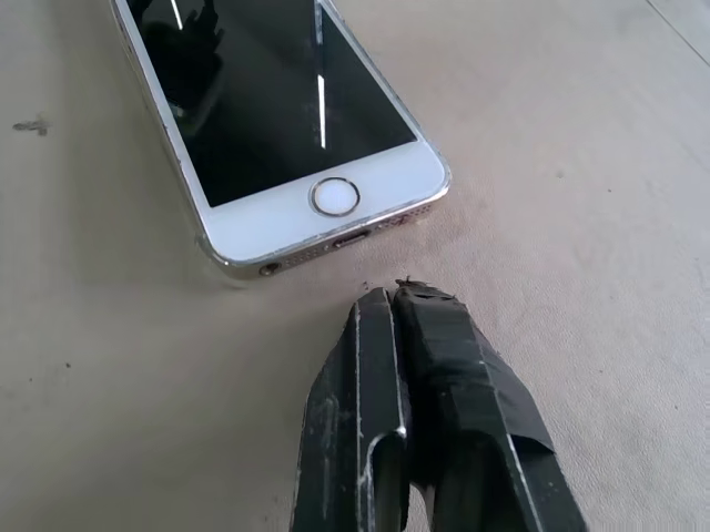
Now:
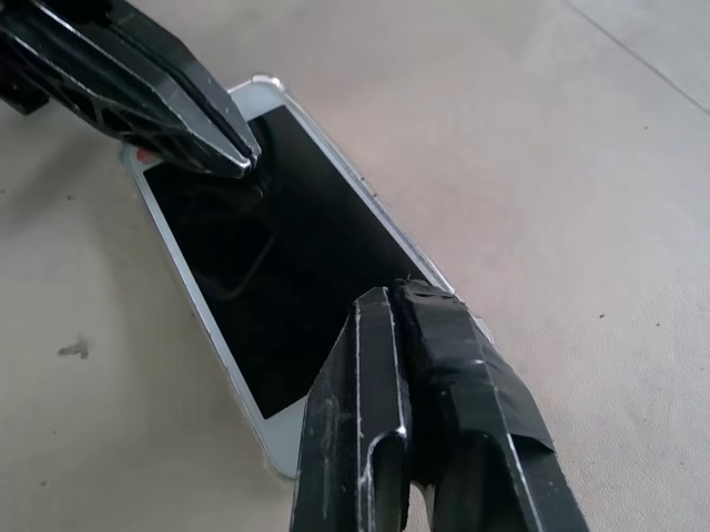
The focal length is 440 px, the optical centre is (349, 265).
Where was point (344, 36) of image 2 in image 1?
out of view
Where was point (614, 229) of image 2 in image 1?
[564, 143]
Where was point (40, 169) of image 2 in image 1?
out of view
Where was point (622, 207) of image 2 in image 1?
[574, 127]
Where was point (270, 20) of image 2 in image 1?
out of view
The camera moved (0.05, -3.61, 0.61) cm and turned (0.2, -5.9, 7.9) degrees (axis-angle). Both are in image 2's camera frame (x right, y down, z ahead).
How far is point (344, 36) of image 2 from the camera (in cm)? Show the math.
In image 1: out of view, so can't triangulate
Depth by eye ≈ 15.4 cm
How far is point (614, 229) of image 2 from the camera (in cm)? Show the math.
In image 1: (564, 143)
Lens distortion: small
With the camera's turn undone = (564, 143) rotated by (-0.2, 5.9, -7.9) degrees = (603, 105)
Disparity in y = 105 − 229 = -124 px
Pixels from centre = 105 − 265 = -160 px
Depth = (focal length × move down − pixels from centre × move ahead) / disparity = (440 × (-3.61) − (-160) × 0.61) / (-124) = (-1588.4 − (-97.6)) / (-124) = -1490.8 / (-124) = 12.0 cm
